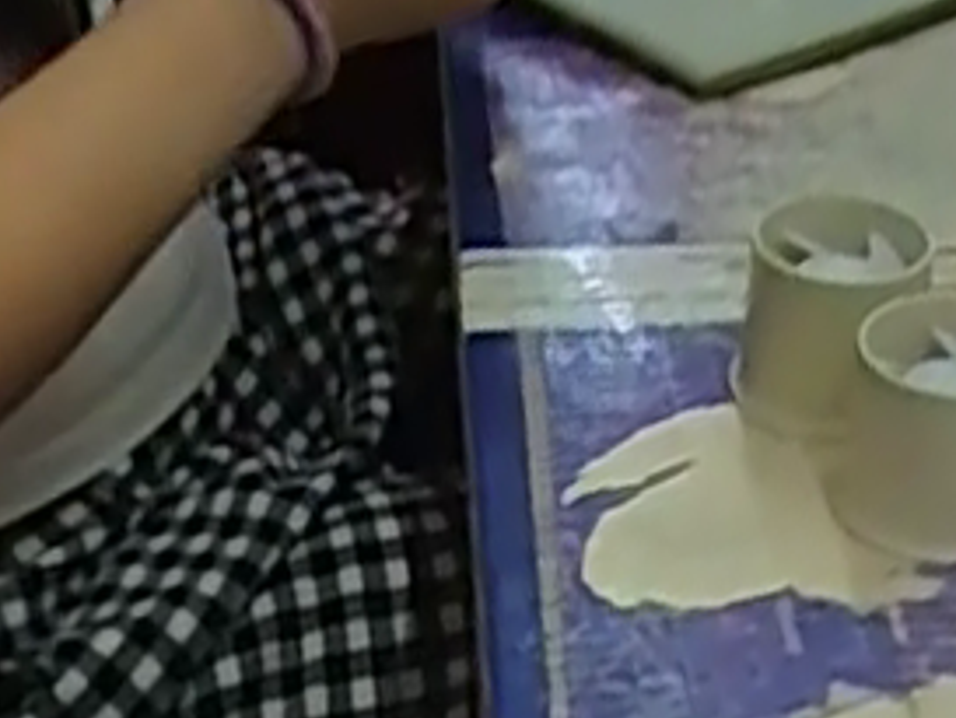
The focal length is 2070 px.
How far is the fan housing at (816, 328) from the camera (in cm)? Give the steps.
Edges: (828, 194), (828, 440)
Real size: about 6.9 cm
Apparent size = 440 - 194 = 246 px
Distance from the camera = focal length * real size / apparent size = 2070 * 6.9 / 246 = 58.1 cm
